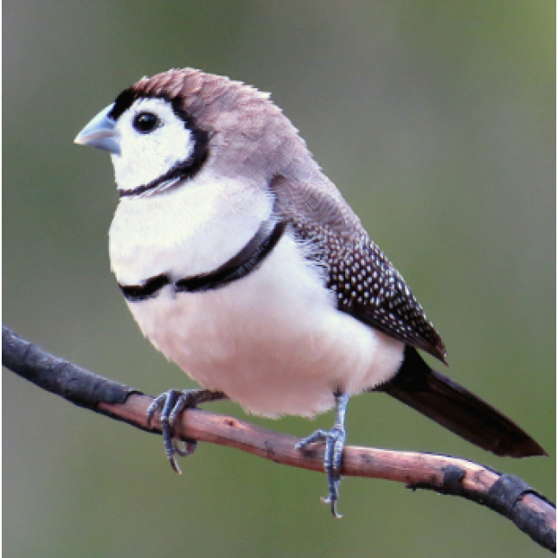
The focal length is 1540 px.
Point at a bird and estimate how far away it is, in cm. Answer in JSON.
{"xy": [262, 272], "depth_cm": 26.0}
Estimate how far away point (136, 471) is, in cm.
36.0
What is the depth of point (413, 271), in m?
0.364
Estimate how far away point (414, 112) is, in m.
0.368
